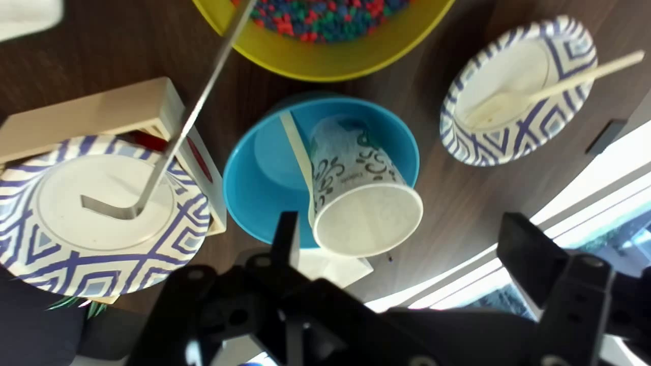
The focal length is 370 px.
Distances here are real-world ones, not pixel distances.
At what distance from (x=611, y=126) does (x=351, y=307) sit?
0.501 m

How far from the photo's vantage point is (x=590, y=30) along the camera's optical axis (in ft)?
1.147

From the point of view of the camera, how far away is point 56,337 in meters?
1.199

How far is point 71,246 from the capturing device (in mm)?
320

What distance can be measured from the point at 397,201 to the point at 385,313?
0.765 feet

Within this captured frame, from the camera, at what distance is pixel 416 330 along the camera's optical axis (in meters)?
0.084

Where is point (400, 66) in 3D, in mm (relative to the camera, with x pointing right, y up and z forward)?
(65, 108, 339)

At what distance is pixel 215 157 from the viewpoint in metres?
0.372

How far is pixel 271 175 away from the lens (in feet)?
1.269

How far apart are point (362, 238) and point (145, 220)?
0.199 metres

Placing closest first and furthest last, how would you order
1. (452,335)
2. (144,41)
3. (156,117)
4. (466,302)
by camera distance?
(452,335) < (156,117) < (144,41) < (466,302)

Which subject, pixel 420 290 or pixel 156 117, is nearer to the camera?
pixel 156 117

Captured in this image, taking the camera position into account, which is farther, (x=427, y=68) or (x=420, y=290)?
(x=420, y=290)

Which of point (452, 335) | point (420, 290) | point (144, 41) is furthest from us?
point (420, 290)

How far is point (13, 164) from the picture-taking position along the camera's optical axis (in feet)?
0.840

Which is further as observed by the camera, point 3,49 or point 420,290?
point 420,290

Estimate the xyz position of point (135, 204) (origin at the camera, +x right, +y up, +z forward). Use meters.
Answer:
(-0.155, -0.016, 0.301)

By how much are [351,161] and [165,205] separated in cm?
17.8

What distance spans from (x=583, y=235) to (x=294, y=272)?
3.497 ft

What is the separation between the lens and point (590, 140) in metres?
0.463

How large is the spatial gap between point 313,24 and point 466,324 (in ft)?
0.725

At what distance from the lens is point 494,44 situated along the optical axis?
30.8 centimetres

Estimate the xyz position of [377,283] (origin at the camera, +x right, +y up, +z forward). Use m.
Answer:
(0.080, -0.163, 0.610)
